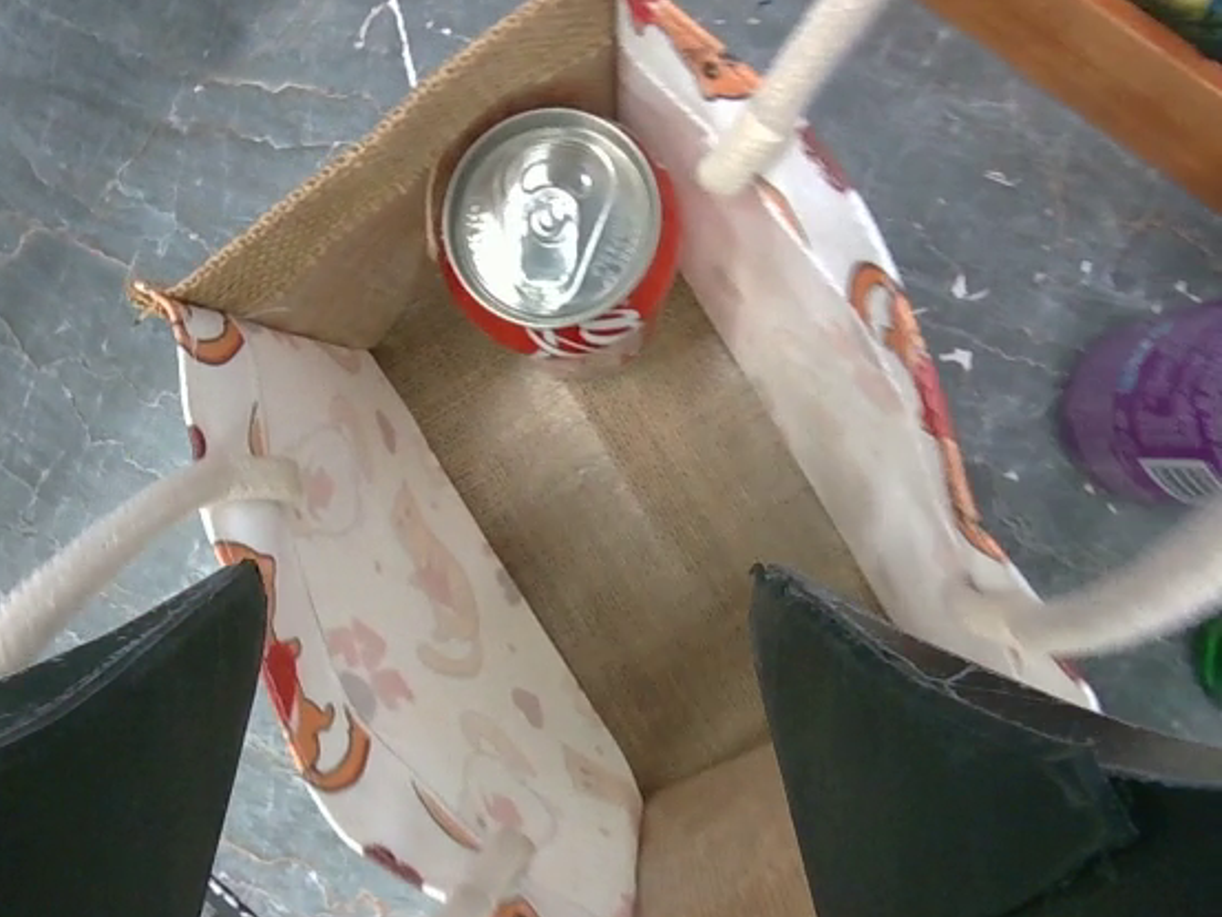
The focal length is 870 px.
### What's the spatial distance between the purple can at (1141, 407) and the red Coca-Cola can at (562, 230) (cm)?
17.7 centimeters

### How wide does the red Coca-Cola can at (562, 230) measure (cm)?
6.0 centimeters

